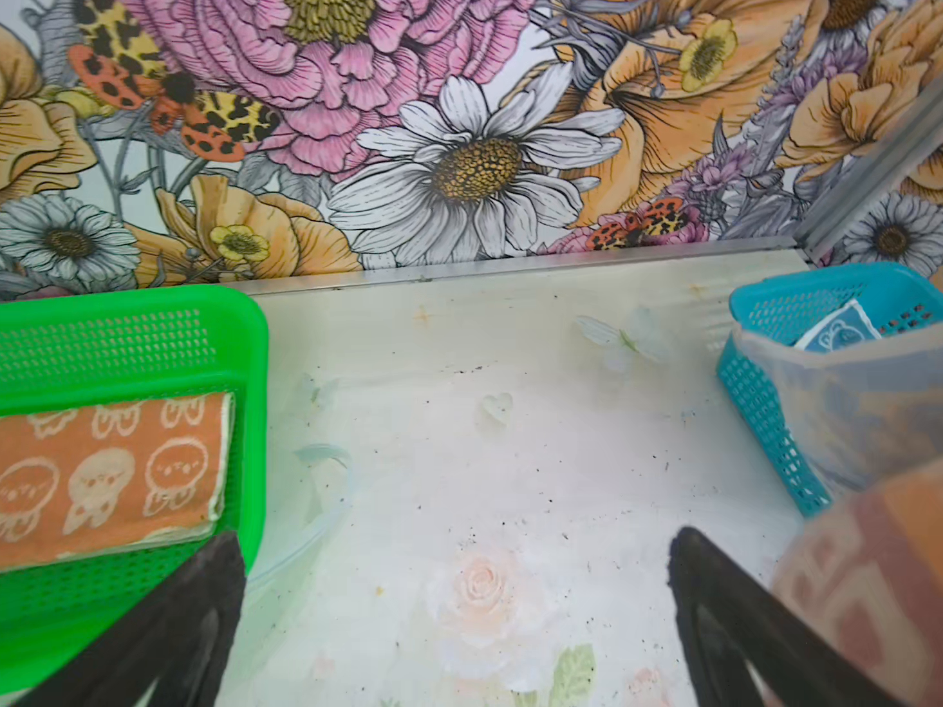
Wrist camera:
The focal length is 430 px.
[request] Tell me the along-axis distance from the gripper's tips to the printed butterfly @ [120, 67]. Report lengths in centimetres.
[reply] 34.1
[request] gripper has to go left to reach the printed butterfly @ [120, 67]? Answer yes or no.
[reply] Yes.
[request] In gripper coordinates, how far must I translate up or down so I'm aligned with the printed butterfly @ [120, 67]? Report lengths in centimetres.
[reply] up: 9.4
